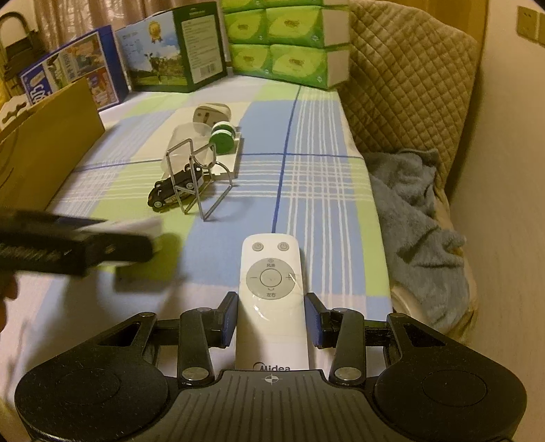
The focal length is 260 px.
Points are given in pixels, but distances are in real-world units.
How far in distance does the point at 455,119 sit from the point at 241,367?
2.517 ft

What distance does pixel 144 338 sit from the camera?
0.216 feet

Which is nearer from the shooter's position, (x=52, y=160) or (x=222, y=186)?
(x=222, y=186)

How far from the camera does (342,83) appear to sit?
1.506 ft

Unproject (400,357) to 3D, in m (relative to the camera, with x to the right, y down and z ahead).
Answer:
(0.035, 0.037, 0.058)

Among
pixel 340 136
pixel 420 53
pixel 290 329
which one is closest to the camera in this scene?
pixel 290 329

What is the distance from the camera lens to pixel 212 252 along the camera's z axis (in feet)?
0.688

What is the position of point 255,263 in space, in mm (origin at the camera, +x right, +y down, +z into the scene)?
(-10, 26, 158)

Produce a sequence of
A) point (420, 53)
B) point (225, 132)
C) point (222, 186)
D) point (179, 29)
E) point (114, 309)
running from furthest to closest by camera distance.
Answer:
point (420, 53) > point (179, 29) > point (225, 132) > point (222, 186) > point (114, 309)

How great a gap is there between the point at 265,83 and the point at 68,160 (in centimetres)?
40.6

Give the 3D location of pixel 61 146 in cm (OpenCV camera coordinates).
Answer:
(-34.2, -12.9, 31.0)

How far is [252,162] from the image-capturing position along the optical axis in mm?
293

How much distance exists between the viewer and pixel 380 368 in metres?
0.123

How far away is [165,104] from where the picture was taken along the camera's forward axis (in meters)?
0.471

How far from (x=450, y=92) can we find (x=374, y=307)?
0.662 m

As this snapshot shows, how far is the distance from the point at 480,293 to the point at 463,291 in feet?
0.690

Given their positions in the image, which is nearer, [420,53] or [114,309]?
[114,309]

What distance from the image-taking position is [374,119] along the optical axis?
614 mm

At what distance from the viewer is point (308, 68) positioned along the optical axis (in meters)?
0.423

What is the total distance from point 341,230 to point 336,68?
36.6 cm

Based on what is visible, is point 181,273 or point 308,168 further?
point 308,168

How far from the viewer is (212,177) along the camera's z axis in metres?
0.275

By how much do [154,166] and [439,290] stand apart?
546 mm
